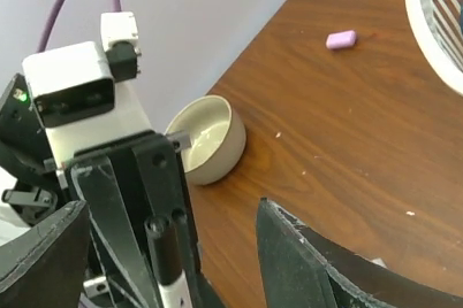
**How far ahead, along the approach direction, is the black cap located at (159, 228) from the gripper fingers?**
about 0.9cm

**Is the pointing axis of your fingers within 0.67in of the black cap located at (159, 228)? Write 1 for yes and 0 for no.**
0

